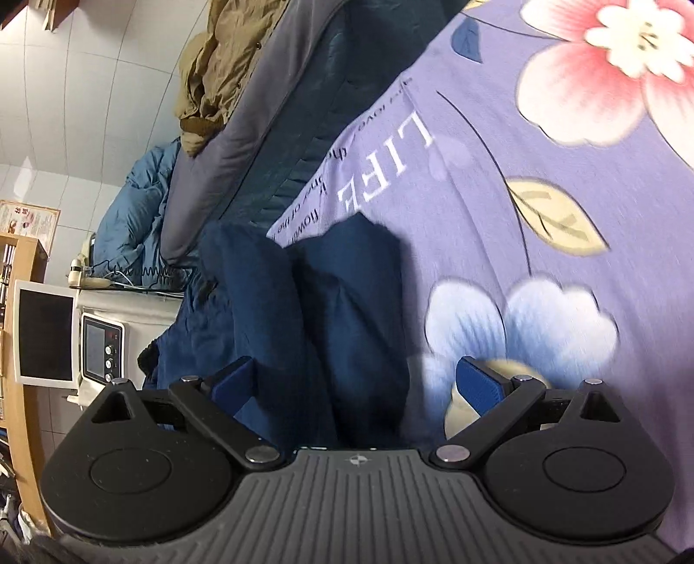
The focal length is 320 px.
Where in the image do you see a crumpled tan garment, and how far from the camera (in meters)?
[226, 57], 0.485 meters

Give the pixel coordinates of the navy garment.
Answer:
(338, 313)

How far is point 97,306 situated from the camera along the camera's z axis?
75.6 centimetres

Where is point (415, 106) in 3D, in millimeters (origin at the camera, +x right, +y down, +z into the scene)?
(43, -126, 208)

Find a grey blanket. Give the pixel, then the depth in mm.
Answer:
(243,130), 615 mm

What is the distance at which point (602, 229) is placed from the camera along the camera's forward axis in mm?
111

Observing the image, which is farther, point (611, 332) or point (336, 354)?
point (336, 354)

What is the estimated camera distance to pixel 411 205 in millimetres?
199

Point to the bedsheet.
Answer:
(564, 152)

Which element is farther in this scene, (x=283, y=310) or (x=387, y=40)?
(x=387, y=40)

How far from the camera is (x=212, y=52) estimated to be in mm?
549

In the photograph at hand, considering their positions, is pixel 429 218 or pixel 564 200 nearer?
pixel 564 200

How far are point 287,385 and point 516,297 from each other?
0.112 m

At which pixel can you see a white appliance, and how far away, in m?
(104, 343), 0.762 m

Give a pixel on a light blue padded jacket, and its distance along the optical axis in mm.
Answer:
(135, 217), 1204 mm

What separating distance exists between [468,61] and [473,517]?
0.778 ft

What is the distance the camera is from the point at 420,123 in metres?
0.203

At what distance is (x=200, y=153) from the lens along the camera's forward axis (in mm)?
845

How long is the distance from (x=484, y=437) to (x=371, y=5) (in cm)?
51.1

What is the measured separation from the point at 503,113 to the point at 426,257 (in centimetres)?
9.9

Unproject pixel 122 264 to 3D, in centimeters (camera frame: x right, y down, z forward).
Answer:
(-98.6, -6.1, 110.2)

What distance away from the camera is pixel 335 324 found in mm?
168

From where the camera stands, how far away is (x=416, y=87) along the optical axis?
0.690 feet
